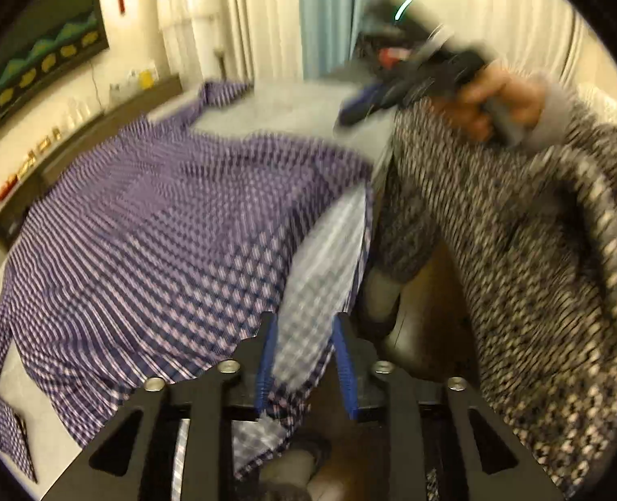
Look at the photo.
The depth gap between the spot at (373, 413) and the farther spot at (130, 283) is 170 mm.
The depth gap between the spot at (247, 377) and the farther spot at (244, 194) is 233 mm.
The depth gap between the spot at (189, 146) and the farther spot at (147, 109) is 910 mm.
